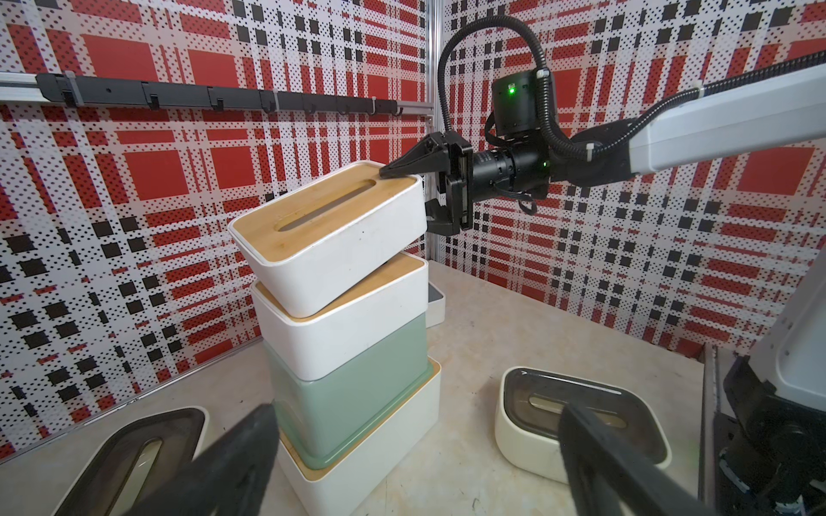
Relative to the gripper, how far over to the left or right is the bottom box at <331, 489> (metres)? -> 0.090 left
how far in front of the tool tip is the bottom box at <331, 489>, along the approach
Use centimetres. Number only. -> 10.5
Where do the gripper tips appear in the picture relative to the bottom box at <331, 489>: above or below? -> above
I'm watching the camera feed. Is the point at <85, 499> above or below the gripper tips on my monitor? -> below
